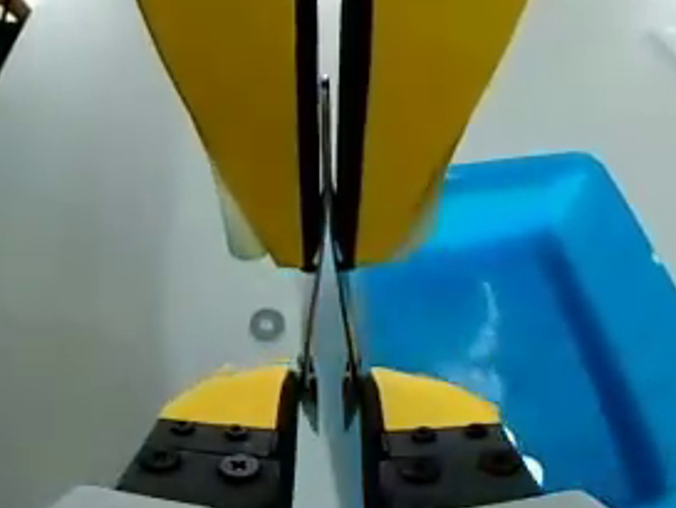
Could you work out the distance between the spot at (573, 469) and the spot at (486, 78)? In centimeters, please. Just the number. 19.2
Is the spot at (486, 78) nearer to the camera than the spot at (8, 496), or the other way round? spot at (486, 78)
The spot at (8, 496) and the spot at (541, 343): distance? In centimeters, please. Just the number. 23.9
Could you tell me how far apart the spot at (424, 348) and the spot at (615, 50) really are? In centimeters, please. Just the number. 32.7
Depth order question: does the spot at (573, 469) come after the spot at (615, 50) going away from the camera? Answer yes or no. no
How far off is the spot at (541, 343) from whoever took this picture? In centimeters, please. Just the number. 22.6
